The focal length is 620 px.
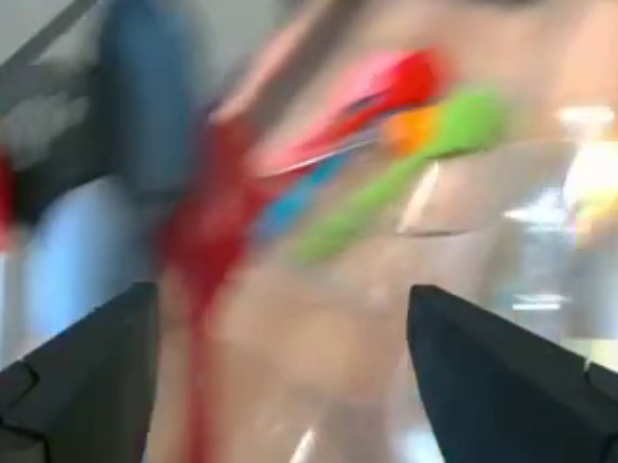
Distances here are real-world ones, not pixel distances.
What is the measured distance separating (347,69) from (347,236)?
15.6cm

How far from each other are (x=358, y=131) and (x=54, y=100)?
0.229 meters

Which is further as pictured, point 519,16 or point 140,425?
point 519,16

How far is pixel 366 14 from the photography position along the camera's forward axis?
1.792 ft

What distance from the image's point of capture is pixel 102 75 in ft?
0.887

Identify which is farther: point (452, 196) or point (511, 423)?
point (452, 196)

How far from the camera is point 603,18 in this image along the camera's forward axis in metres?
0.548

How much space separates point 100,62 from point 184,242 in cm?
9.1

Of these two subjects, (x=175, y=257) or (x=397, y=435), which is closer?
(x=175, y=257)

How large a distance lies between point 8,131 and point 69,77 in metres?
0.041

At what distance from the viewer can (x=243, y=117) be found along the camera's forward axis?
0.456 meters

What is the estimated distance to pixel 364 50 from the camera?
1.698ft

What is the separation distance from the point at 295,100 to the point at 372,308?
0.589ft

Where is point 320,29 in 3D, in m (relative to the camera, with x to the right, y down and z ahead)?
(0.009, -0.167, 0.510)

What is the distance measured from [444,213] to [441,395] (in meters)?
0.344

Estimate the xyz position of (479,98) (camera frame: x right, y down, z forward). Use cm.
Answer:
(12.5, -9.9, 47.6)

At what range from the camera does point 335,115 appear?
46.5cm

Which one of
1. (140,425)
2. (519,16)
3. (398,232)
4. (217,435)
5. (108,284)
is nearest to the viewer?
(140,425)

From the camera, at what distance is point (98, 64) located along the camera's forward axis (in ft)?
0.888

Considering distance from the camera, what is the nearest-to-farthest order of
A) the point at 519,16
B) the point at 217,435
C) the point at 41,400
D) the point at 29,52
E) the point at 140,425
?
1. the point at 41,400
2. the point at 140,425
3. the point at 217,435
4. the point at 519,16
5. the point at 29,52

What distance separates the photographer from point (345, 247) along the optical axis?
41.3cm

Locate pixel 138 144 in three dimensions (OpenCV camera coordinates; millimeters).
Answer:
(-75, -38, 264)

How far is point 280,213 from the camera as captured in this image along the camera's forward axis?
0.418 metres
